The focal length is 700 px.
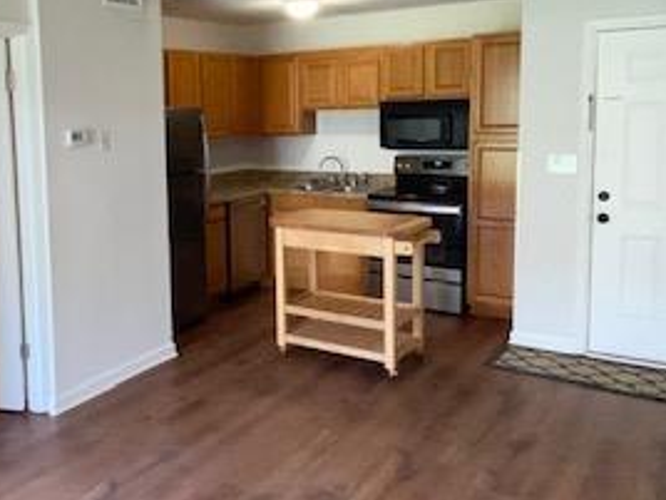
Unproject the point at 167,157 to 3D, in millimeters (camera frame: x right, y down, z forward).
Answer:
(-1196, -661, 4831)

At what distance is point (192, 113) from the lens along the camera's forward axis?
505 cm

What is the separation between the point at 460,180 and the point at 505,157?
1.27 feet

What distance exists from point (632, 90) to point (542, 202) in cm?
82

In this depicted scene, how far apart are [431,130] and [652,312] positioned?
202 cm

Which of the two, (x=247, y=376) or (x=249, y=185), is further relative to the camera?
(x=249, y=185)

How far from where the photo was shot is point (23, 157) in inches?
134

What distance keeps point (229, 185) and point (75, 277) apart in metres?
2.60

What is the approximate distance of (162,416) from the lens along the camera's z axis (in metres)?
3.73

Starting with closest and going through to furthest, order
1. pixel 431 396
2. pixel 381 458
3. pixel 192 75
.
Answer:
pixel 381 458
pixel 431 396
pixel 192 75

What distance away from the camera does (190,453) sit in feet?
11.1

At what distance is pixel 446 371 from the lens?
4.50 m

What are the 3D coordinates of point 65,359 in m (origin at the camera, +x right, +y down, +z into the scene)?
(-1.48, 0.60, 3.72)

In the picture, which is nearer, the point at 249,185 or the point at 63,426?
the point at 63,426

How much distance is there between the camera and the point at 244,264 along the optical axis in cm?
609

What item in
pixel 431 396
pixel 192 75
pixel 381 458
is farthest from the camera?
pixel 192 75

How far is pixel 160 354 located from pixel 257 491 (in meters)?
1.61

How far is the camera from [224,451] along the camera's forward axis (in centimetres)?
341

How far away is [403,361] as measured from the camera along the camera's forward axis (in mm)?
4606

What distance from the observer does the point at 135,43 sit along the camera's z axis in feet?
13.1

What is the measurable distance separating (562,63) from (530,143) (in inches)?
20.3

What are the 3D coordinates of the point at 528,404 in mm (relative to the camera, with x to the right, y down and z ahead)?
(981, 795, 4088)
